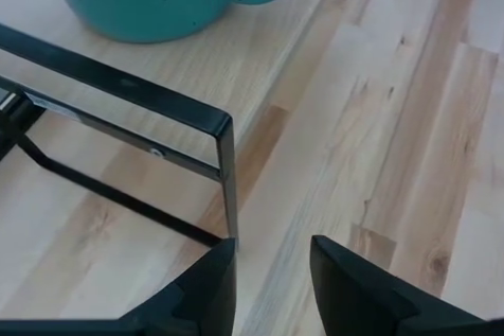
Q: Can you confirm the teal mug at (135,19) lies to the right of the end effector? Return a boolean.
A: False
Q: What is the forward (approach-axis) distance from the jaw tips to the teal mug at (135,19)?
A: Estimated 9.0 centimeters.
